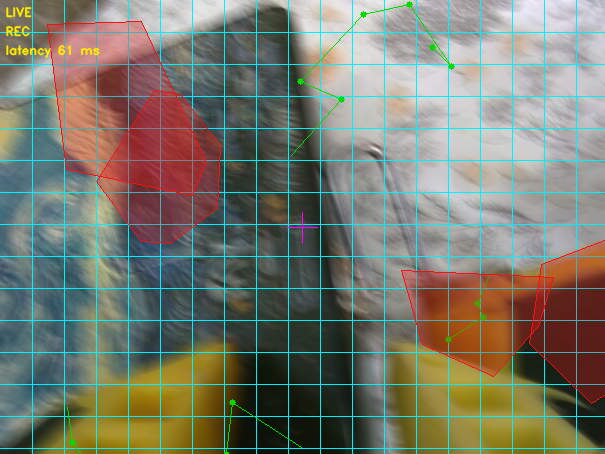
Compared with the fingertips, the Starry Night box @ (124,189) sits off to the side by 6.8 centimeters to the left.
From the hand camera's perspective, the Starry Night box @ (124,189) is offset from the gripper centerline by 2.6 centimeters up.
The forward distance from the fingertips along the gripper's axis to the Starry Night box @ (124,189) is 5.7 centimeters.
